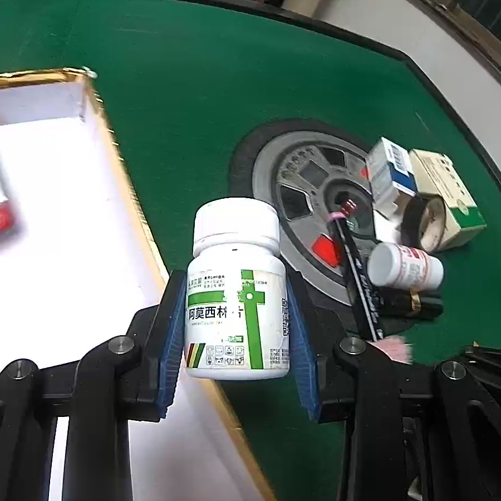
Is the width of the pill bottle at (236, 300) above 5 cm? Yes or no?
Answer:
no
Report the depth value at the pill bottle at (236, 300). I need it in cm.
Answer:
9.6 cm
